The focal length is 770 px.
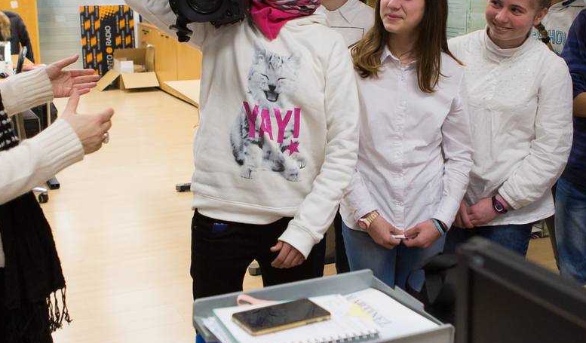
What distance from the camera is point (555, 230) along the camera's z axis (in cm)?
270

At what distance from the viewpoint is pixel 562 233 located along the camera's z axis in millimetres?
2617

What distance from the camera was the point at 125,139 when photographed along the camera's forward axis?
22.6 ft

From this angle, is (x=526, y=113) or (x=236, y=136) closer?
(x=236, y=136)

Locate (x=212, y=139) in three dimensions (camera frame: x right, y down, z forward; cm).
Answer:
(-18, -7, 170)

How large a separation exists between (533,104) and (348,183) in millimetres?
779

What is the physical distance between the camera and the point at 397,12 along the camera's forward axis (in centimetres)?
198

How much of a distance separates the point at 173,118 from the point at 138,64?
300cm

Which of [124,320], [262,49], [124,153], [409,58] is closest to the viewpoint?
[262,49]

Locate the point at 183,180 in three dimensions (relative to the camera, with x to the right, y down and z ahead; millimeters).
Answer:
(-772, 62, 5422)

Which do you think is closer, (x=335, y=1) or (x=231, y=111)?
(x=231, y=111)

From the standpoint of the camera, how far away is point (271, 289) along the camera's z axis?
4.33 ft

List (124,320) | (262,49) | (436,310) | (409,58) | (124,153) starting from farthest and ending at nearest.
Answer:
(124,153)
(124,320)
(409,58)
(262,49)
(436,310)

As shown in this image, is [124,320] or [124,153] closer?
[124,320]

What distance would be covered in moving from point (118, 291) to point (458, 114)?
6.37 feet

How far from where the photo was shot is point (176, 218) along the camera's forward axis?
4.51 meters

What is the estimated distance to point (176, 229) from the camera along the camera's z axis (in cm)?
430

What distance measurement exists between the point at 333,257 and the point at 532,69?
189cm

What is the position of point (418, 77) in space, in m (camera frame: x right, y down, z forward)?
(0.33, -0.25, 2.01)

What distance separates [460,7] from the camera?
4.24 metres

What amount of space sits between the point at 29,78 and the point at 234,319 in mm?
857

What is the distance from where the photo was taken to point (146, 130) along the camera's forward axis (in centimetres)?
736

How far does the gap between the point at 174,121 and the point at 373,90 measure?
5.89 meters
